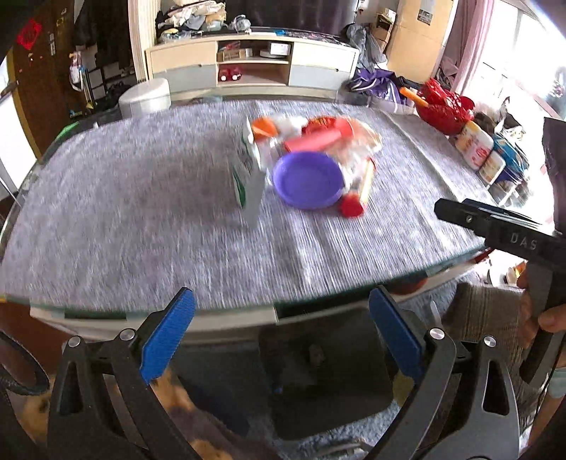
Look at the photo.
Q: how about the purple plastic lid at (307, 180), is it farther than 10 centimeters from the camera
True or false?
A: true
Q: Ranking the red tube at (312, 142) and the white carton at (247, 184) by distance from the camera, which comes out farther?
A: red tube
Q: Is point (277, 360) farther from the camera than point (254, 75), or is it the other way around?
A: point (254, 75)
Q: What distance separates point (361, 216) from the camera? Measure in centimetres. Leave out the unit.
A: 23.6
